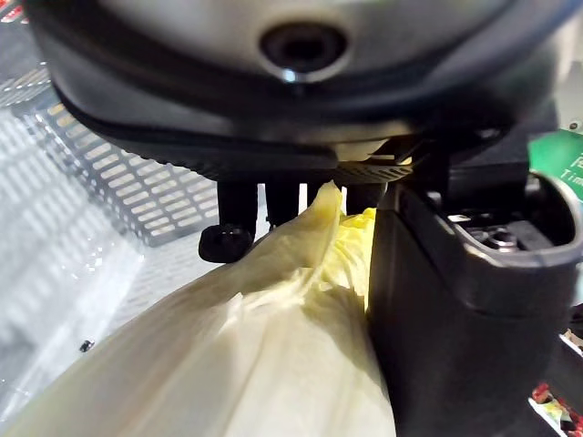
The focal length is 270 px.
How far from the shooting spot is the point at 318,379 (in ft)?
0.220

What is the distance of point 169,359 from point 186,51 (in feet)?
0.221

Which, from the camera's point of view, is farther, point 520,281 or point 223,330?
point 223,330

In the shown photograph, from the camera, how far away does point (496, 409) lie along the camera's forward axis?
0.061 m

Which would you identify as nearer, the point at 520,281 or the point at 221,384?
the point at 520,281

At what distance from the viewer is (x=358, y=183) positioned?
0.092 metres

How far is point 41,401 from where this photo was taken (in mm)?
70

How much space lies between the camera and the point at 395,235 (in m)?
0.064

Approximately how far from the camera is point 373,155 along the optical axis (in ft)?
0.213

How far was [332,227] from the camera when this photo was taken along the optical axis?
100 mm

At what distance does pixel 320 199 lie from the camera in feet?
0.348

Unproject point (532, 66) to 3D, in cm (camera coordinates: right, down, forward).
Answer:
(3.5, -2.6, 4.0)

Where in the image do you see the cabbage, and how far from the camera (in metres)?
[274, 346], 0.071 metres

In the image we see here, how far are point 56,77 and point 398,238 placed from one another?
0.235ft

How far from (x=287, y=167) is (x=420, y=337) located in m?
0.048

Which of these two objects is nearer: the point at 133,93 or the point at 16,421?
the point at 133,93

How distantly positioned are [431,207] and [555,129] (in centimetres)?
2.6

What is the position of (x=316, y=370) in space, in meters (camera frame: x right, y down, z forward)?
(0.003, 0.034, 0.068)
